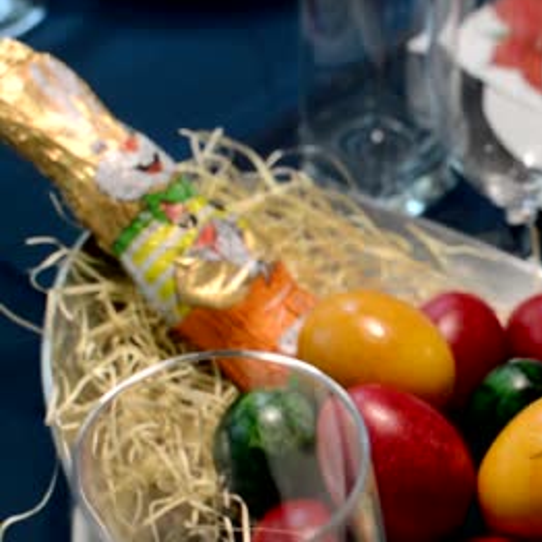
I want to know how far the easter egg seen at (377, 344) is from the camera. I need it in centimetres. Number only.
71.1
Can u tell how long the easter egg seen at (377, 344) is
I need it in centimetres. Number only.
5.6
